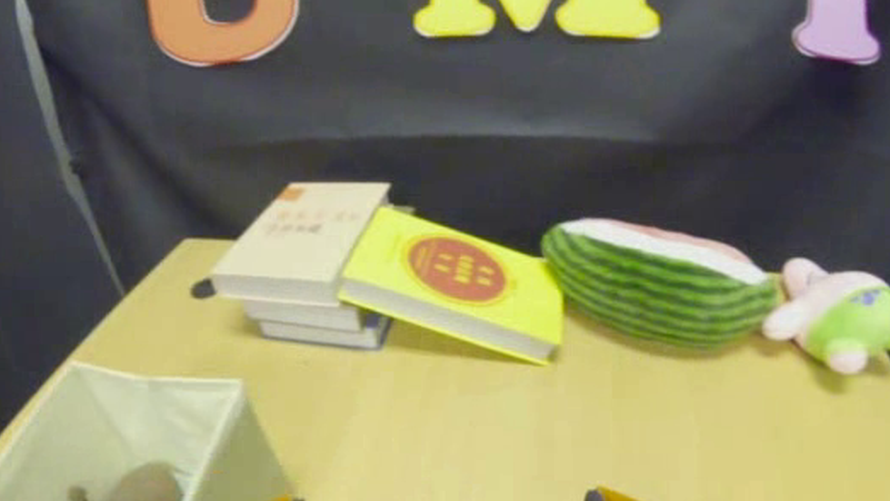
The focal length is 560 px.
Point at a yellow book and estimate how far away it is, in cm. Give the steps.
Location: (456, 285)
Opposite edges: (353, 249), (562, 319)
Span in the image = sqrt((562 - 353)^2 + (319 - 249)^2) = 220 px
Real span ≈ 27.4 cm
Depth = focal length * real span / span in the image = 560 * 27.4 / 220 = 69.7 cm
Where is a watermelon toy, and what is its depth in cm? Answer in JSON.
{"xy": [660, 280], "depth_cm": 60.3}
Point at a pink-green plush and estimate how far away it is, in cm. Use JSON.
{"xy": [844, 316], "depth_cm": 55.0}
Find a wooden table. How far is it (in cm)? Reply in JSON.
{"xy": [490, 481], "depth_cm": 51.4}
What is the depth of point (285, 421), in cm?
60.2
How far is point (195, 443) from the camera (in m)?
0.457
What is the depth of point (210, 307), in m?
0.815
